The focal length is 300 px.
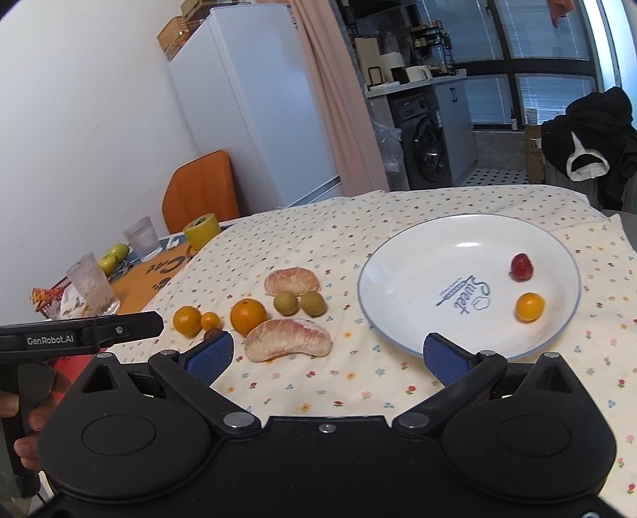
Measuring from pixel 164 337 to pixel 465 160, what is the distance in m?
2.518

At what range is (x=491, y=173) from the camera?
226.0 centimetres

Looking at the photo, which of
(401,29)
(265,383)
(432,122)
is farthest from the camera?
(401,29)

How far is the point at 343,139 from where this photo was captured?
1.214 meters

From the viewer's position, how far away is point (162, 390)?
74 mm

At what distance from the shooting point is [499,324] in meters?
0.218

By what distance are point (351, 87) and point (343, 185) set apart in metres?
0.451

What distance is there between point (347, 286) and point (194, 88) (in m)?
1.207

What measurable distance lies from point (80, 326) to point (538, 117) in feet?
9.497

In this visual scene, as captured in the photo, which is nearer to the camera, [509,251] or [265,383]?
[265,383]

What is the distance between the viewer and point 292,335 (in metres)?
0.273

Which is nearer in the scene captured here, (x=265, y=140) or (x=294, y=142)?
(x=265, y=140)

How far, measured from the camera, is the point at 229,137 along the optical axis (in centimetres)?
107.9

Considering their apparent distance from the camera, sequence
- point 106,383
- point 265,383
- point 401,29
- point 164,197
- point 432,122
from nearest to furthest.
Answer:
1. point 106,383
2. point 265,383
3. point 164,197
4. point 432,122
5. point 401,29

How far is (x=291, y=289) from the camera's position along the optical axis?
1.153ft

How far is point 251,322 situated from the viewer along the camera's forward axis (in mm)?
299

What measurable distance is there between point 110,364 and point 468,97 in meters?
2.961

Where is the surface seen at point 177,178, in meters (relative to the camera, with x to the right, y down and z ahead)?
(-0.719, -0.406, 1.251)

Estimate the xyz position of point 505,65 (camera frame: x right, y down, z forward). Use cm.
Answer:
(150.8, -167.7, 175.4)

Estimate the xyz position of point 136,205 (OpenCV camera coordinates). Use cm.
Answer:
(-89.3, -27.0, 116.3)

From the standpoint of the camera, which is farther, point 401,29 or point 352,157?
point 401,29

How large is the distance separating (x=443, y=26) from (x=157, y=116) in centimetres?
250.5

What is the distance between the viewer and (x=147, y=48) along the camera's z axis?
0.970 meters
